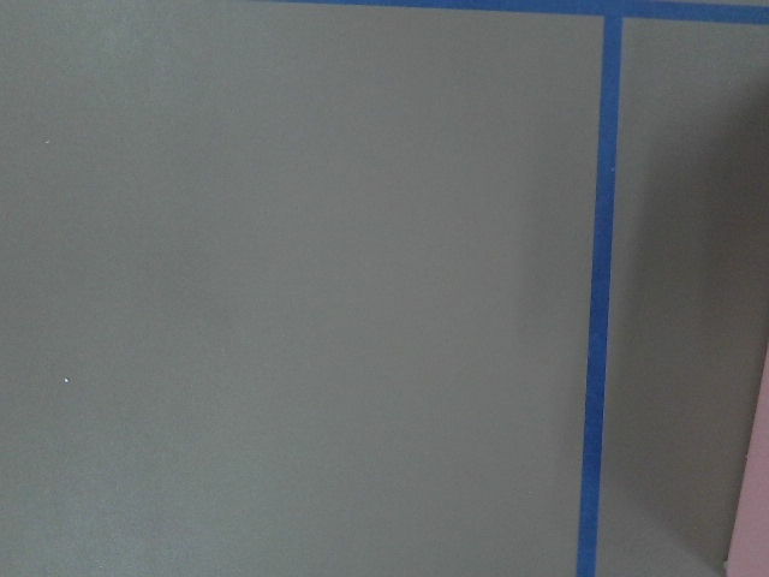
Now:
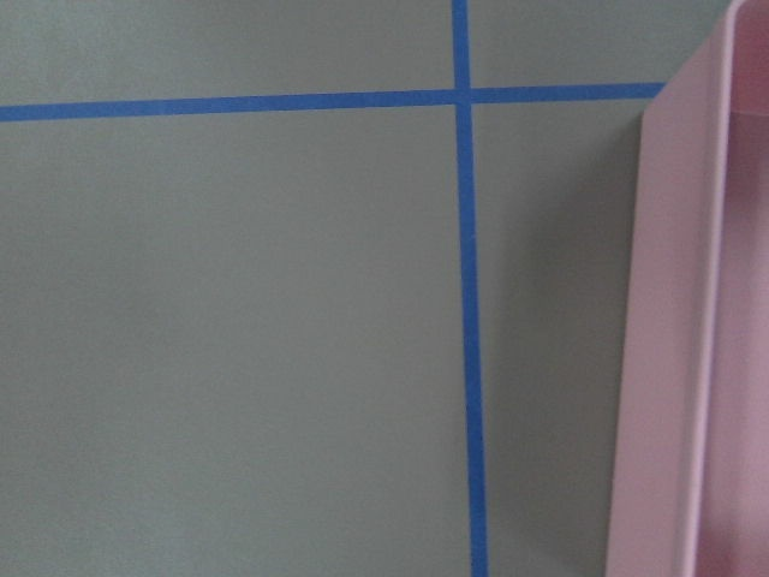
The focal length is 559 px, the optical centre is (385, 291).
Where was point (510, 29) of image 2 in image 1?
out of view
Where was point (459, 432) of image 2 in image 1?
[578, 387]
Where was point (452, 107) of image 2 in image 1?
[600, 19]
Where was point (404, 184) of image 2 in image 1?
[538, 103]
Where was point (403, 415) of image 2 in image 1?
[516, 363]
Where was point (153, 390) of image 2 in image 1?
[240, 312]
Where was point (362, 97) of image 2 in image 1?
out of view
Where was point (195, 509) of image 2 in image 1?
[278, 446]
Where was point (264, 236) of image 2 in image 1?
[376, 150]
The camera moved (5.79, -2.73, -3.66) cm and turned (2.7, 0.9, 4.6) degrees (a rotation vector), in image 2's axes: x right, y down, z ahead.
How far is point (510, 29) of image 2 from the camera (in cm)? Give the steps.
In image 1: out of view, so can't triangulate
Estimated depth: about 34.8 cm
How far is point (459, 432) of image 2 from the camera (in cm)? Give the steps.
In image 1: (578, 387)
Lens distortion: small
Corrected for the turn = (578, 387) rotated by (-2.7, -0.9, -4.6) degrees = (578, 398)
Disparity in x = 578 - 459 = 119 px
Pixels from centre = 578 - 385 = 193 px
Depth = (focal length * move right - pixels from centre * move ahead) / disparity = (559 * 5.79 - 193 * (-3.66)) / 119 = (3236.61 - (-706.38)) / 119 = 3942.99 / 119 = 33.1 cm
